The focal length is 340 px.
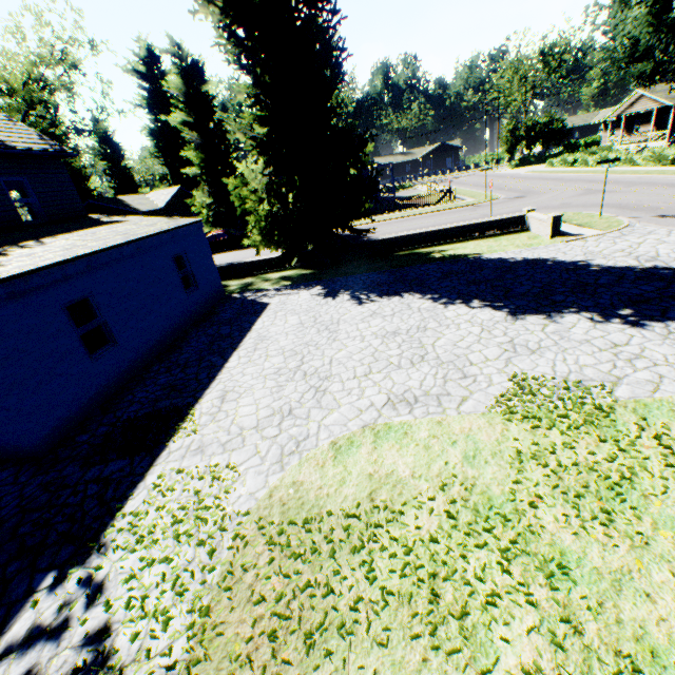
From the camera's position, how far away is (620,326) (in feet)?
24.5

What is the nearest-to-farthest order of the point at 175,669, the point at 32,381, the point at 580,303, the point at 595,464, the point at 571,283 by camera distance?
the point at 175,669, the point at 595,464, the point at 32,381, the point at 580,303, the point at 571,283

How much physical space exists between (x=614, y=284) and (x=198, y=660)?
11928 millimetres

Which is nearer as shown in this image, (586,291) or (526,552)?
(526,552)

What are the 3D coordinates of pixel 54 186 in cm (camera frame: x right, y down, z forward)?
(-1133, -606, 1351)

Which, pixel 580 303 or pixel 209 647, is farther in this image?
pixel 580 303

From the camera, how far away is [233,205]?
3178cm

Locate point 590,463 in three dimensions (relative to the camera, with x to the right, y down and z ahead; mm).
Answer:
(3418, 1705, 4566)

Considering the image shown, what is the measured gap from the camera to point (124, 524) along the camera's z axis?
504 centimetres

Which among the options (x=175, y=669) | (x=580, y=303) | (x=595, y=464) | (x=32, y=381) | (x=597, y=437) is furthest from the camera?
(x=580, y=303)

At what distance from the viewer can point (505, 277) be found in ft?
37.4

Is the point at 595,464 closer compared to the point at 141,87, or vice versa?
the point at 595,464

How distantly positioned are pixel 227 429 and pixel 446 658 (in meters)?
4.93

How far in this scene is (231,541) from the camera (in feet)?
14.7

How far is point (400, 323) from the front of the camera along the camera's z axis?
9.67m

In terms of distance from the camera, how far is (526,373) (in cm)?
649

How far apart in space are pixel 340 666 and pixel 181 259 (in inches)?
528

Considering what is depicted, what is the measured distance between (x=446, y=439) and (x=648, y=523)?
242 centimetres

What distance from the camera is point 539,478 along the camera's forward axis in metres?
4.50

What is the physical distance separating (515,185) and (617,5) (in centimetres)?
1342

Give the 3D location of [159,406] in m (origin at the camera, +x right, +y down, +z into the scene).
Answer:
(-4.17, 1.62, 7.92)

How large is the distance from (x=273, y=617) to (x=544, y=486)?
3.62 m

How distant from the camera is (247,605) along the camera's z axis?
12.3 ft
